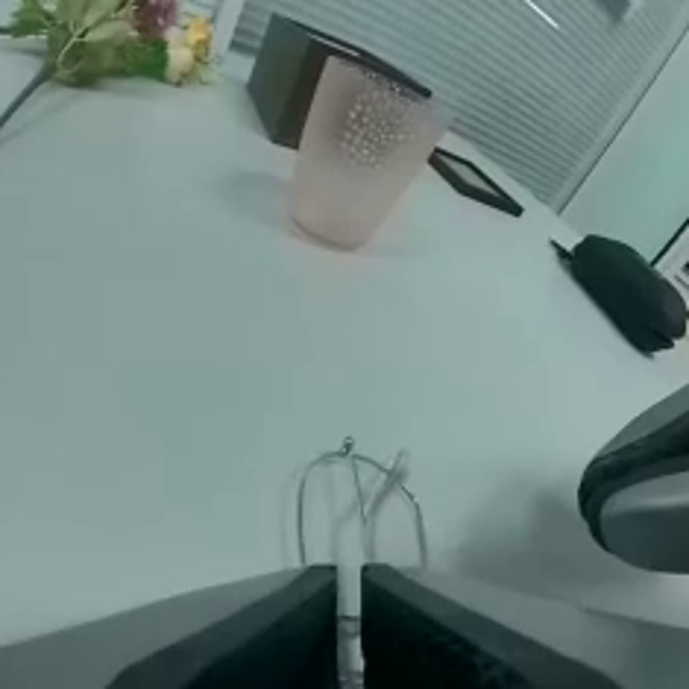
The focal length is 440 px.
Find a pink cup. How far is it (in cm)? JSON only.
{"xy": [362, 153], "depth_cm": 22.0}
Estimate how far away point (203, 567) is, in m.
0.108
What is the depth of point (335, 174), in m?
0.230
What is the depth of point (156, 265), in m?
0.187
